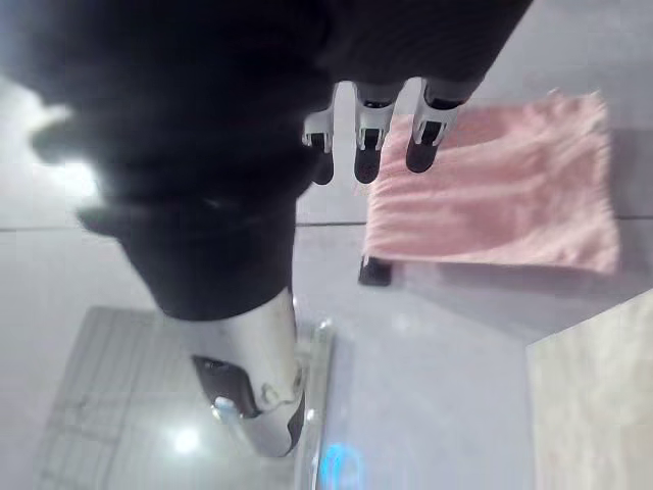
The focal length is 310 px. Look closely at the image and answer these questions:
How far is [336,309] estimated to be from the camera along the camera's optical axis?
556 mm

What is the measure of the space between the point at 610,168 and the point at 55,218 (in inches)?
52.23

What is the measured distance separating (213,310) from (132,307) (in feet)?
2.553

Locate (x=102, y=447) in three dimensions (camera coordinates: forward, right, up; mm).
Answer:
(590, -419, -373)

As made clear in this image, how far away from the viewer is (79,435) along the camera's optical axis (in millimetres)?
617

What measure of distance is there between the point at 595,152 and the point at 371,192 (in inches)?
15.31

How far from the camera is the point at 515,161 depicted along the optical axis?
1.855ft

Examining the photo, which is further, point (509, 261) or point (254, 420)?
point (509, 261)

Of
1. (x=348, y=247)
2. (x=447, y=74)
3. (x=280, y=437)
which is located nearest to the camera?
(x=447, y=74)

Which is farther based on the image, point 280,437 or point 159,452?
point 159,452

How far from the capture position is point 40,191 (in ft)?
3.246

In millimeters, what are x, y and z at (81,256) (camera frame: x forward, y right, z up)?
(852, -659, -2)

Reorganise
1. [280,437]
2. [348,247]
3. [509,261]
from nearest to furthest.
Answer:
1. [280,437]
2. [509,261]
3. [348,247]

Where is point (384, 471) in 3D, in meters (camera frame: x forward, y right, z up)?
(0.430, 0.093, -0.302)

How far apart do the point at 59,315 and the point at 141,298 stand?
0.260 metres

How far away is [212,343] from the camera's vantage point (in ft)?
0.212

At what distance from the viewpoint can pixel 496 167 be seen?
571 millimetres

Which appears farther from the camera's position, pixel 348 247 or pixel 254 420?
pixel 348 247

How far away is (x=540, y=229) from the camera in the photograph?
0.496m

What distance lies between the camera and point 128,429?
0.591 m

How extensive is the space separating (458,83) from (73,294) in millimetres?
993

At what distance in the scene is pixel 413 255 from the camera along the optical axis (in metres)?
0.531

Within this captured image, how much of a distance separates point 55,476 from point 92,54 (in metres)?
0.879
